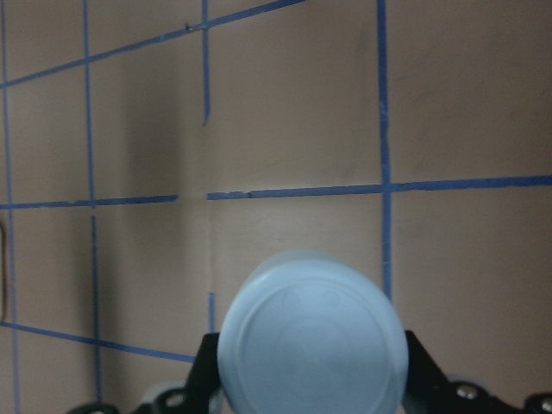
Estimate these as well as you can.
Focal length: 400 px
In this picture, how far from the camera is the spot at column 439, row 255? Depth: 0.428 m.
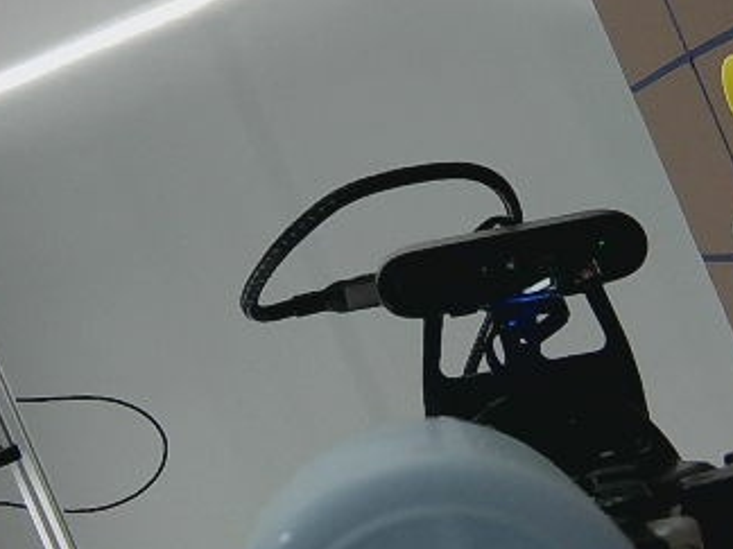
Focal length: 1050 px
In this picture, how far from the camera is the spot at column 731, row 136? Depth: 1.108 m.
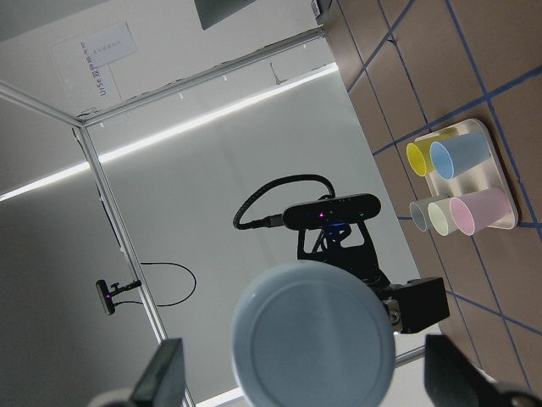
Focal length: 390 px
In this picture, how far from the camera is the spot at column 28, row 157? Depth: 2.205 m.
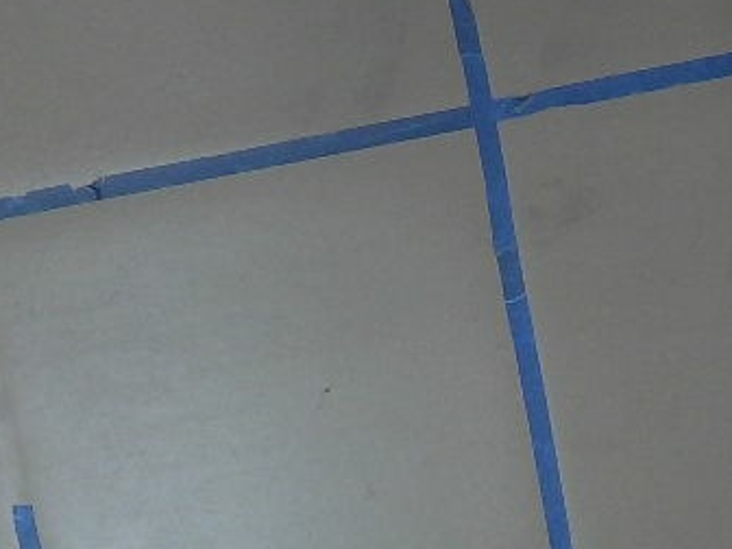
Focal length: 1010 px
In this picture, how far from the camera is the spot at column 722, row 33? Depth: 0.435 m.
